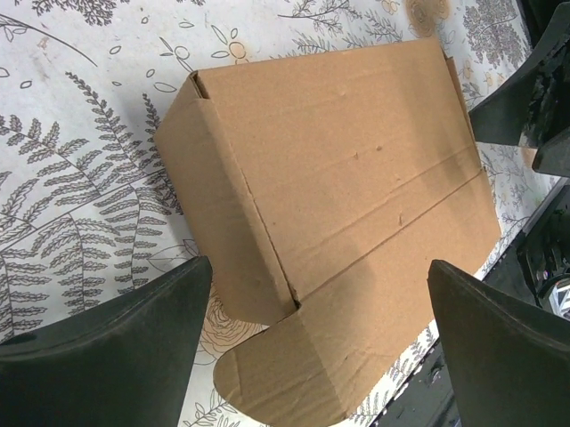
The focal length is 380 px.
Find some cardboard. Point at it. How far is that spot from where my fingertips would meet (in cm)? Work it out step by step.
Where the fingertips would meet: pixel (321, 266), depth ≈ 14.9 cm
Cardboard: pixel (318, 150), depth ≈ 16.3 cm
Forward = object depth − fingertip depth = 16.3 − 14.9 = 1.4 cm
Right of the fingertips ≈ -0.2 cm
Down from the fingertips ≈ -4.7 cm
Total distance = √(forward² + right² + down²) = √(1.4² + (-0.2)² + (-4.7)²) = 4.9 cm
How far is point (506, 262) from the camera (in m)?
0.378
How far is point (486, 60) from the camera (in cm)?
40.1
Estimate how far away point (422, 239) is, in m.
0.197
